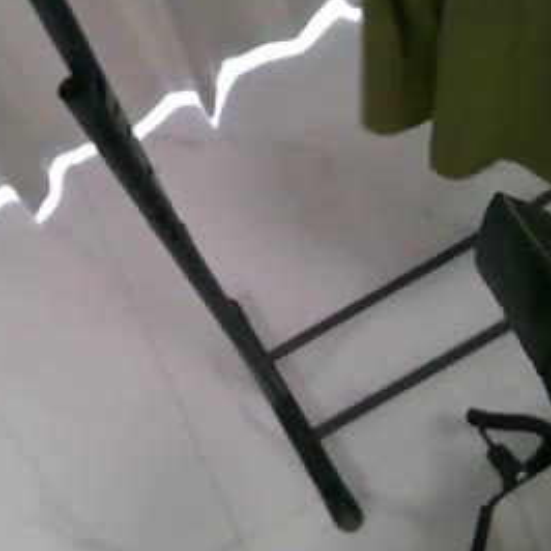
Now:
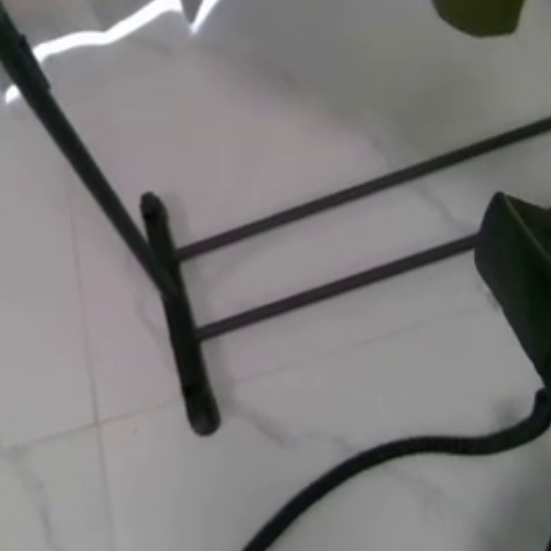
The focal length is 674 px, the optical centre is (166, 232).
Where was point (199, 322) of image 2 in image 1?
[313, 419]
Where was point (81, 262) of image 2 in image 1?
[172, 375]
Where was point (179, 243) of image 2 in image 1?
[267, 345]
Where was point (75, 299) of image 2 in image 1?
[177, 415]
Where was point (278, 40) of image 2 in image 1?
[302, 121]
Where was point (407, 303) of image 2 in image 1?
[506, 367]
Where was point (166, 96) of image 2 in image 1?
[206, 191]
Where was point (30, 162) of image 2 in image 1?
[84, 278]
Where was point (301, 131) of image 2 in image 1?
[353, 210]
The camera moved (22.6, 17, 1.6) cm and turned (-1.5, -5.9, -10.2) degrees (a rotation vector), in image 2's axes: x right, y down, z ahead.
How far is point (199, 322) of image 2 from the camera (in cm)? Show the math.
Same point in image 1: (313, 419)
Lens distortion: small
Corrected for the turn = (313, 419) rotated by (1.5, 5.9, 10.2) degrees = (351, 434)
Parallax in x = 351 - 199 = 152 px
Pixels from centre = 351 - 166 = 185 px
Depth = (focal length · move right - pixels from centre · move ahead) / parallax = (674 · 22.6 - 185 · 1.6) / 152 = (15232.4 - 296) / 152 = 14936.4 / 152 = 98.3 cm
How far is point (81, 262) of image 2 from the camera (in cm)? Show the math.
Same point in image 1: (172, 375)
Lens distortion: small
Corrected for the turn = (172, 375) rotated by (1.5, 5.9, 10.2) degrees = (217, 362)
Parallax in x = 217 - 81 = 136 px
Pixels from centre = 217 - 166 = 51 px
Depth = (focal length · move right - pixels from centre · move ahead) / parallax = (674 · 22.6 - 51 · 1.6) / 136 = (15232.4 - 81.6) / 136 = 15150.8 / 136 = 111.4 cm
